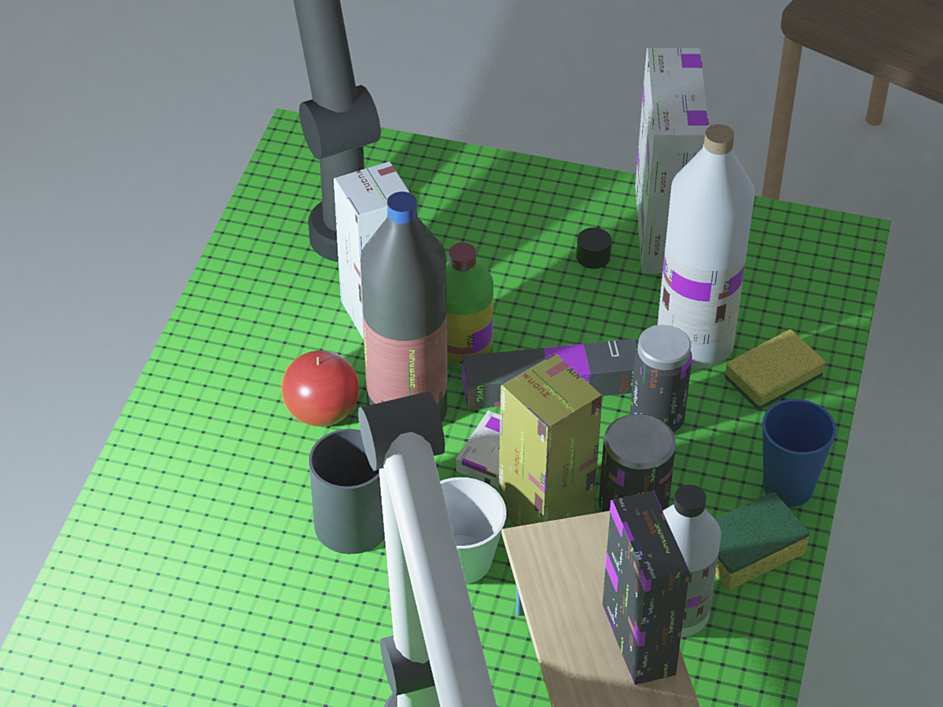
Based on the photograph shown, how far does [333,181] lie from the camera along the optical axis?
2.41 m

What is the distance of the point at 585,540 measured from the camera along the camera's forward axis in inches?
81.54

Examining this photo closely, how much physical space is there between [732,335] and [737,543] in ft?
0.97

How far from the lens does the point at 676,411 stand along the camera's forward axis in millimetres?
2272

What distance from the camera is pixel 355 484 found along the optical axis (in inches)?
87.64

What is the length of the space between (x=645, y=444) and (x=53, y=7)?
2.02 meters

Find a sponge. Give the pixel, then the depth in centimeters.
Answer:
[757, 540], 216.1 centimeters

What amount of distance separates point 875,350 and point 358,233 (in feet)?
3.97

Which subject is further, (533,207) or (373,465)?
(533,207)

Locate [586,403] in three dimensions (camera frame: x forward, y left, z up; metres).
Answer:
(2.071, -0.113, -0.049)

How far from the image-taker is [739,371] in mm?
2333

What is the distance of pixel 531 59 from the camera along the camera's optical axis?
145.49 inches

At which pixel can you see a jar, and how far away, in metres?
(662, 375), 2.224 metres

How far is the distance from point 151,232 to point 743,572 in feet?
5.04

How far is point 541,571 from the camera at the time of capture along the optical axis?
6.708 feet

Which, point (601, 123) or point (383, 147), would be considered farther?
point (601, 123)

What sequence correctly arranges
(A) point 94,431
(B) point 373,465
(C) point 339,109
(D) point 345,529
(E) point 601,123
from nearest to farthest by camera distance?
(B) point 373,465
(D) point 345,529
(C) point 339,109
(A) point 94,431
(E) point 601,123

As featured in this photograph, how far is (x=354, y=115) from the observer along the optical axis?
2.35 m

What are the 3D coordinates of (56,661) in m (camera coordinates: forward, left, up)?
(2.097, 0.413, -0.307)
